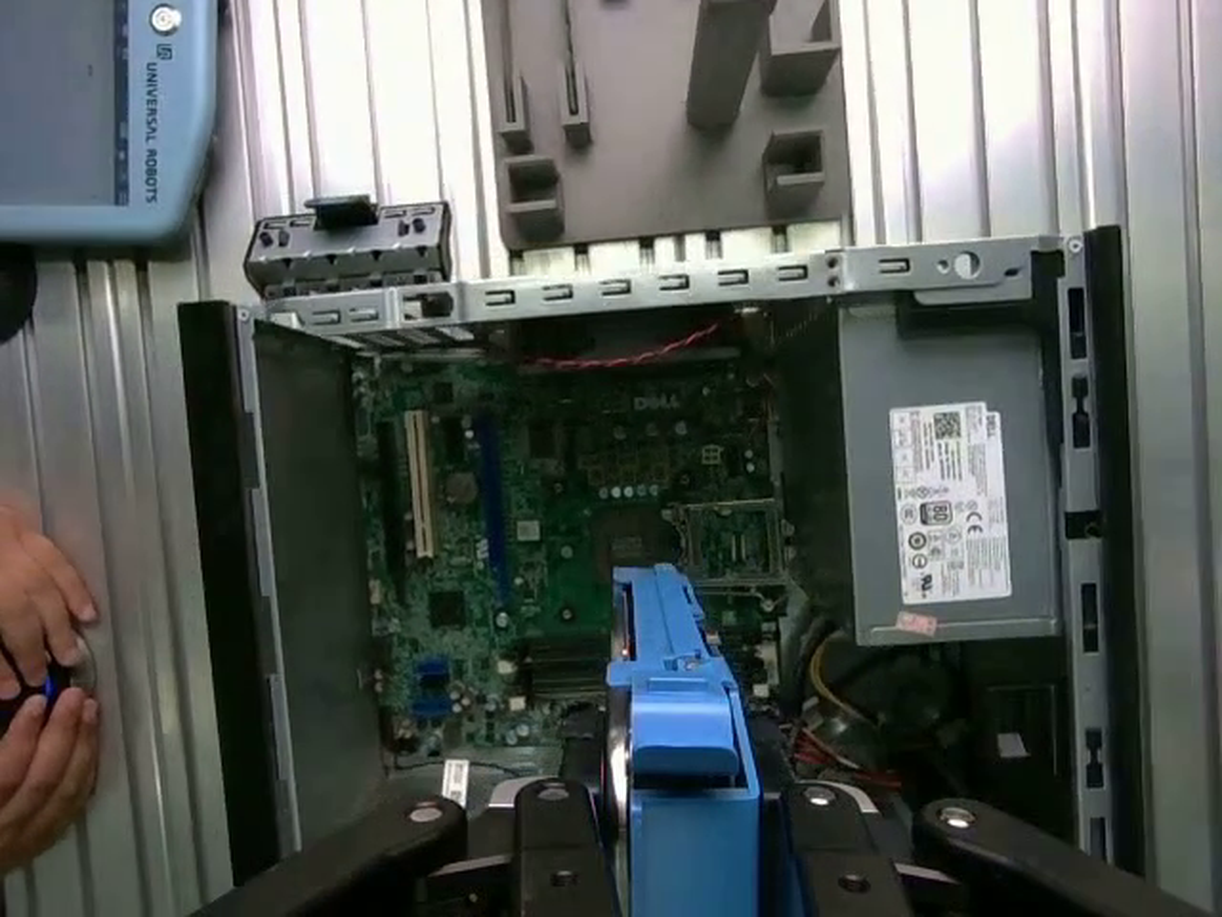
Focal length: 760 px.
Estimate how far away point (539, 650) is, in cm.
44.6
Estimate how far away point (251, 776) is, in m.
0.301
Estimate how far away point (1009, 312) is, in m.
0.289
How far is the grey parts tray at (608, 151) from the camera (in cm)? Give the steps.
True size ≈ 20.4 cm
Edges: (494, 125), (842, 94)
Size in pixels = sqrt((842 - 494)^2 + (125 - 94)^2) = 349 px
Depth = focal length * true size / size in pixels = 760 * 20.4 / 349 = 44.4 cm
